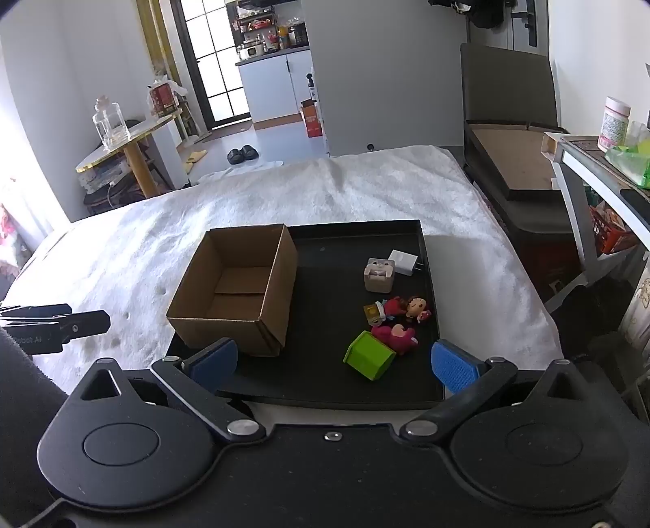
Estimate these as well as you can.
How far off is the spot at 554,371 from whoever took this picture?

2.6 in from the camera.

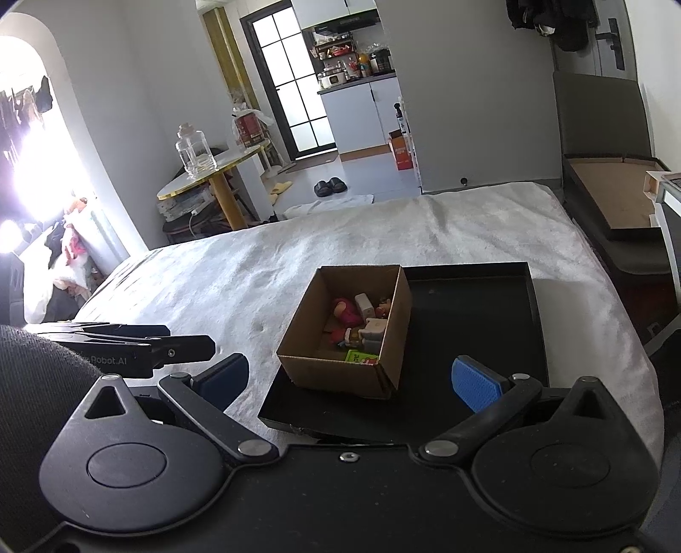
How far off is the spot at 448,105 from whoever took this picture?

54.1 in from the camera.

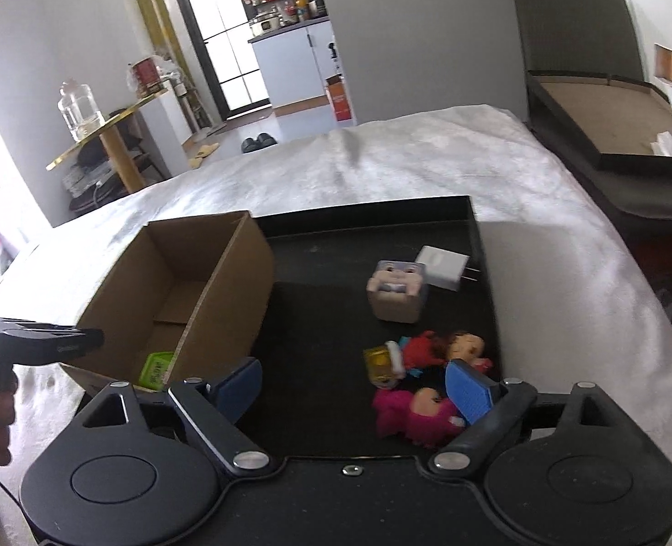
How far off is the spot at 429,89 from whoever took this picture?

51.9 in from the camera.

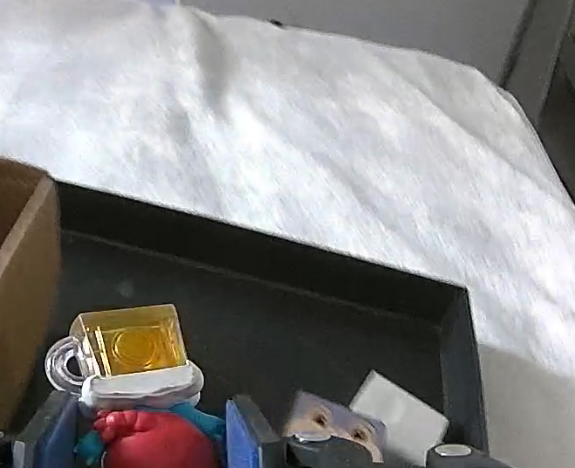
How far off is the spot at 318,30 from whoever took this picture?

60.1 in from the camera.

